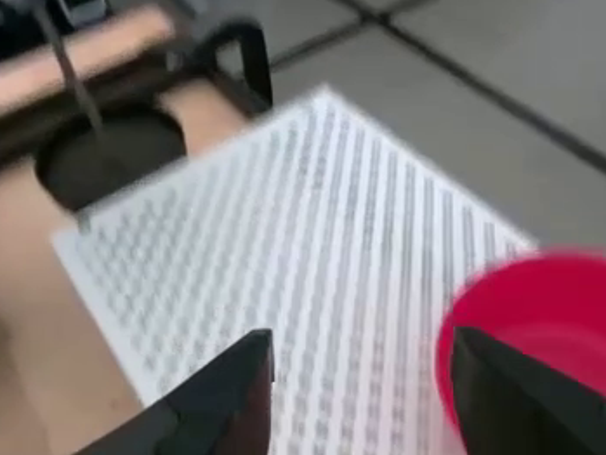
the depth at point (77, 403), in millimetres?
About 414 mm from the camera.
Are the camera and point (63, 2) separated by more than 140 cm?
Yes
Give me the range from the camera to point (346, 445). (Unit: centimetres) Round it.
I'd say 25 cm.
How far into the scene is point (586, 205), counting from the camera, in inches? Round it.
Around 61 in.
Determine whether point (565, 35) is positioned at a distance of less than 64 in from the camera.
No
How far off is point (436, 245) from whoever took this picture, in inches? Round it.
The camera is 12 in from point (436, 245).
